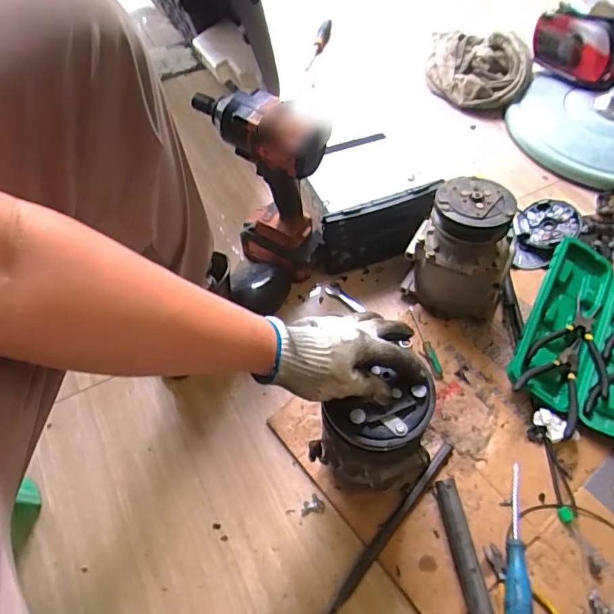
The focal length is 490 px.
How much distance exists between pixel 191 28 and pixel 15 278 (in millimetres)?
918

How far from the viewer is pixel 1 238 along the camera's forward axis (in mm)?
275

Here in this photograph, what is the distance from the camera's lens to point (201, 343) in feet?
1.230

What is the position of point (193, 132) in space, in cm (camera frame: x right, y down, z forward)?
(-24.1, -37.2, 104.4)

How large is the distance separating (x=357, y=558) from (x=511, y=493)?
0.215 m

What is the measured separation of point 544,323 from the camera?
0.746m

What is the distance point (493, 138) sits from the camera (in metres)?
1.102

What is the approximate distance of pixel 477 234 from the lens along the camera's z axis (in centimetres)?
65.6

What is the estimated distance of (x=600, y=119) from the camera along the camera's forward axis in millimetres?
1048

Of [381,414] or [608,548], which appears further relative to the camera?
[608,548]

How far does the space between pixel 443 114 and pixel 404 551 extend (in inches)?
37.31

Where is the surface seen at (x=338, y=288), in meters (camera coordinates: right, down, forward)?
(0.054, -0.032, 0.837)

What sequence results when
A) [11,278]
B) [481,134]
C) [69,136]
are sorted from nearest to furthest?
[11,278]
[69,136]
[481,134]

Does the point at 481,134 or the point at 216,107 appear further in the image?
the point at 481,134

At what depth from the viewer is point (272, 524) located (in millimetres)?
620

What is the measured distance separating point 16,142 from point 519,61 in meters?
1.182

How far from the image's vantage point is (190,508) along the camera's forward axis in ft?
2.071

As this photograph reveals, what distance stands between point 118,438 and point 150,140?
18.19 inches

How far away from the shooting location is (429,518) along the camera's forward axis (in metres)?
0.616

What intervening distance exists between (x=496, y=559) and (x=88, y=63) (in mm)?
647

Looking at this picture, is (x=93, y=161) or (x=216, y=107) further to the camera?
(x=216, y=107)

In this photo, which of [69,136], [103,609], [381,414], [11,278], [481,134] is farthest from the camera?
[481,134]

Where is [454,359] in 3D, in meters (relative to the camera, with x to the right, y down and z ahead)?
(0.224, 0.080, 0.744)
